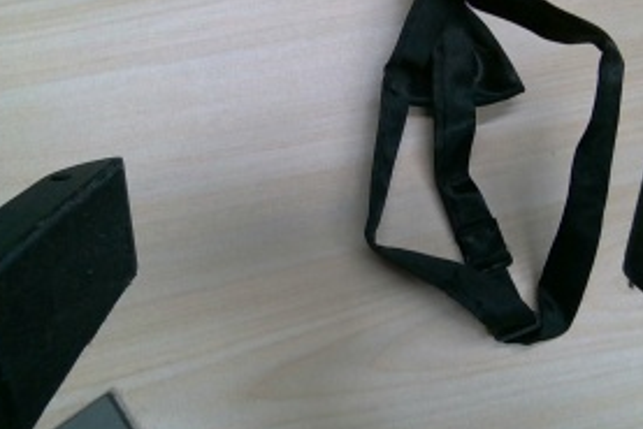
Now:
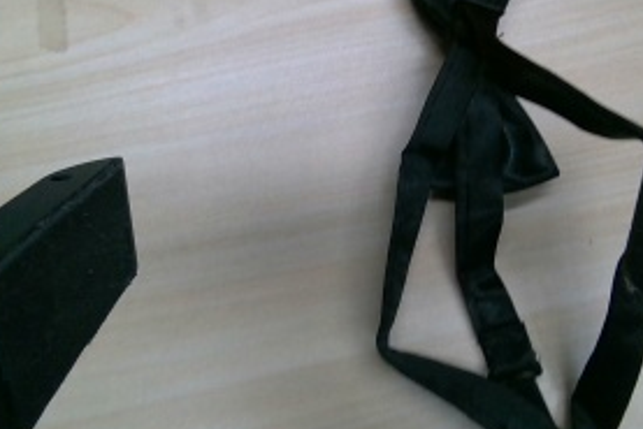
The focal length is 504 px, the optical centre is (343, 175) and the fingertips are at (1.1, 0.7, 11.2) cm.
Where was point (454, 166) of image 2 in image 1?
[431, 83]
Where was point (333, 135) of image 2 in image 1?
[320, 58]
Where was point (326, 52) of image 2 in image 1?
out of view
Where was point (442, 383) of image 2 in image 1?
[425, 271]
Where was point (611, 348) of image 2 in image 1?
[569, 236]
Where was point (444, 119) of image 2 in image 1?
[421, 40]
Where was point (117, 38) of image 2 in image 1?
out of view
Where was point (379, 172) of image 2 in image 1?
[363, 91]
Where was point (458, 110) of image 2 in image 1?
[433, 32]
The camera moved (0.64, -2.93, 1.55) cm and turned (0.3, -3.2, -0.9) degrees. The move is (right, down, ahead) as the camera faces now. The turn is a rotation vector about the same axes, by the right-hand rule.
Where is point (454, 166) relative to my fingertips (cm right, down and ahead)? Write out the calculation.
Match in image 1: (431, 83)
Lens distortion: small
Without the rotation = (431, 83) rotated by (-0.3, 3.2, 0.9) degrees = (462, 86)
Parallax in y = 86 − 166 = -80 px
Pixels from centre = 86 − 175 = -89 px
Depth = (focal length × move down − pixels from centre × move ahead) / parallax = (504 × (-2.93) − (-89) × 1.55) / (-80) = (-1476.72 − (-137.95)) / (-80) = -1338.77 / (-80) = 16.7 cm
Right of the camera = (x − centre x) × depth / focal length = (454 − 343) × 16.7 / 504 = 3.7 cm
Down from the camera = (y − centre y) × depth / focal length = (166 − 175) × 16.7 / 504 = -0.3 cm
From the fingertips = (right, down, depth) − fingertips = (3.7, -0.3, 16.7) − (1.1, 0.7, 11.2) = (2.6, -1.0, 5.5) cm
If I closed now, would that point be between the fingertips? no
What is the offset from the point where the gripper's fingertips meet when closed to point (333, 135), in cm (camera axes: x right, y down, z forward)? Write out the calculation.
Match in image 1: (320, 58)
Lens distortion: small
Without the rotation = (320, 58) rotated by (-0.3, 3.2, 0.9) degrees = (350, 61)
Parallax in y = 61 − 135 = -74 px
Pixels from centre = 61 − 175 = -114 px
Depth = (focal length × move down − pixels from centre × move ahead) / parallax = (504 × (-2.93) − (-114) × 1.55) / (-74) = (-1476.72 − (-176.7)) / (-74) = -1300.02 / (-74) = 17.6 cm
Right of the camera = (x − centre x) × depth / focal length = (333 − 343) × 17.6 / 504 = -0.3 cm
Down from the camera = (y − centre y) × depth / focal length = (135 − 175) × 17.6 / 504 = -1.4 cm
From the fingertips = (right, down, depth) − fingertips = (-0.3, -1.4, 17.6) − (1.1, 0.7, 11.2) = (-1.4, -2.1, 6.4) cm
If I closed now, would that point be between the fingertips? no
